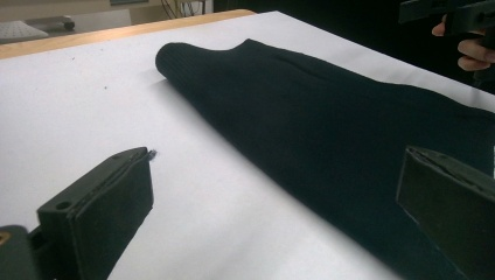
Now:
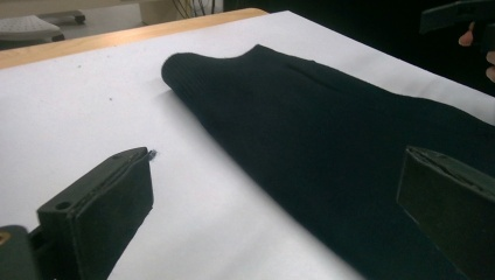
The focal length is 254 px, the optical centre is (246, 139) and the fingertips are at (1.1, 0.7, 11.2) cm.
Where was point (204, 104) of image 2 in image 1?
[199, 89]
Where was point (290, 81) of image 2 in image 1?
[280, 70]
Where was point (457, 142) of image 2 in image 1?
[437, 122]
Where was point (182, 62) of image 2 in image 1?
[176, 51]
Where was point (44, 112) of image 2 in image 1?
[39, 99]
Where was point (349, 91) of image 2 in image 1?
[337, 79]
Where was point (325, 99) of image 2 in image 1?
[314, 87]
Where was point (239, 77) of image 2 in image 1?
[232, 66]
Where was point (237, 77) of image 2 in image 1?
[229, 66]
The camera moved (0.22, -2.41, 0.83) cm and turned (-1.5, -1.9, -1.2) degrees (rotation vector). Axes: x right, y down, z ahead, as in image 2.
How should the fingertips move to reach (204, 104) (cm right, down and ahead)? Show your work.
Same point in image 1: (199, 89)
Lens distortion: small
Without the rotation = (199, 89) rotated by (1.5, 1.9, 1.2) degrees = (209, 81)
Disparity in y = 81 - 104 = -23 px
Pixels from centre = 81 - 139 = -58 px
Depth = (focal length · move down - pixels from centre · move ahead) / disparity = (254 · (-2.41) - (-58) · 0.83) / (-23) = (-612.14 - (-48.14)) / (-23) = -564 / (-23) = 24.5 cm
Right of the camera = (x - centre x) · depth / focal length = (204 - 246) · 24.5 / 254 = -4.1 cm
Down from the camera = (y - centre y) · depth / focal length = (104 - 139) · 24.5 / 254 = -3.4 cm
Offset = (right, down, depth) - fingertips = (-4.1, -3.4, 24.5) - (1.1, 0.7, 11.2) = (-5.2, -4.1, 13.3) cm
Would closing now pinch that exact spot? no
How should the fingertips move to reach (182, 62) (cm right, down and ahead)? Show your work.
Same point in image 1: (176, 51)
Lens distortion: small
Without the rotation = (176, 51) rotated by (1.5, 1.9, 1.2) degrees = (186, 43)
Disparity in y = 43 - 62 = -19 px
Pixels from centre = 43 - 139 = -96 px
Depth = (focal length · move down - pixels from centre · move ahead) / disparity = (254 · (-2.41) - (-96) · 0.83) / (-19) = (-612.14 - (-79.68)) / (-19) = -532.46 / (-19) = 28.0 cm
Right of the camera = (x - centre x) · depth / focal length = (182 - 246) · 28.0 / 254 = -7.1 cm
Down from the camera = (y - centre y) · depth / focal length = (62 - 139) · 28.0 / 254 = -8.5 cm
Offset = (right, down, depth) - fingertips = (-7.1, -8.5, 28.0) - (1.1, 0.7, 11.2) = (-8.2, -9.2, 16.8) cm
Would closing now pinch that exact spot? no
